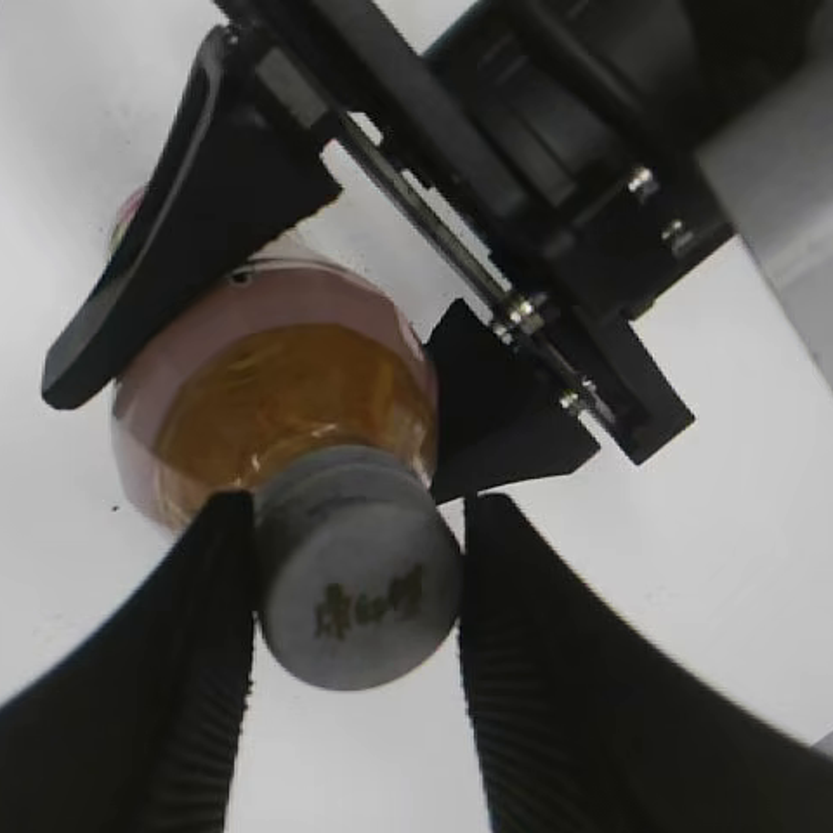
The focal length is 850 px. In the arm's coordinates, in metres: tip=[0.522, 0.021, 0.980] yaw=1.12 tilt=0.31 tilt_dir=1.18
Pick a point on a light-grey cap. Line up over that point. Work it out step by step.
Light-grey cap: pixel (356, 578)
Where the gripper would land: (362, 563)
Gap right in the picture ≈ -0.004 m
Gap up in the picture ≈ 0.005 m
Picture right, in the arm's axes = (cos(yaw), sin(yaw)) = (cos(1.12), sin(1.12)) = (0.436, 0.900)
Picture up, in the arm's axes = (-sin(yaw), cos(yaw)) = (-0.900, 0.436)
Move = gap right * picture right + gap up * picture up = -0.004 * (0.436, 0.900) + 0.005 * (-0.900, 0.436) = (-0.006, -0.001) m
Target = tip + move = (0.522, 0.021) + (-0.006, -0.001) = (0.516, 0.020) m
Distance to move = sqrt((-0.006)^2 + (-0.001)^2) = 0.006 m
Lined up before the move (within 0.02 m)? 0.006 < 0.02, so yes
